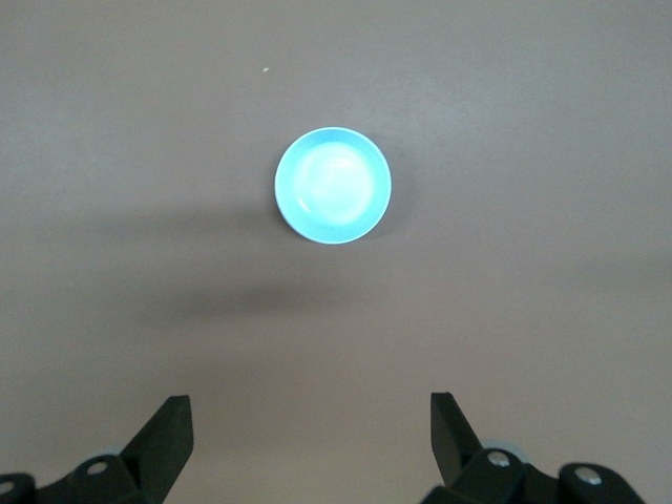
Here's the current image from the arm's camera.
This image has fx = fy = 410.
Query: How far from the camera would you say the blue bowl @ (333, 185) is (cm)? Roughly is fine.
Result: Approx. 45 cm.
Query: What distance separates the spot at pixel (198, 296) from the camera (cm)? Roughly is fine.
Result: Approx. 49 cm.
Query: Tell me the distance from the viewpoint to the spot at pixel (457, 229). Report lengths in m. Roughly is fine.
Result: Approx. 0.47 m.
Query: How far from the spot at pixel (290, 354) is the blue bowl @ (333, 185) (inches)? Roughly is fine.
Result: Approx. 8 in.
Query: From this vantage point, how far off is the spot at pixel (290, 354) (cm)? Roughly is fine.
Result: Approx. 50 cm.
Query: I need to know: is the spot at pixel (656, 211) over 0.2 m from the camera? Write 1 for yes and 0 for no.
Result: 1
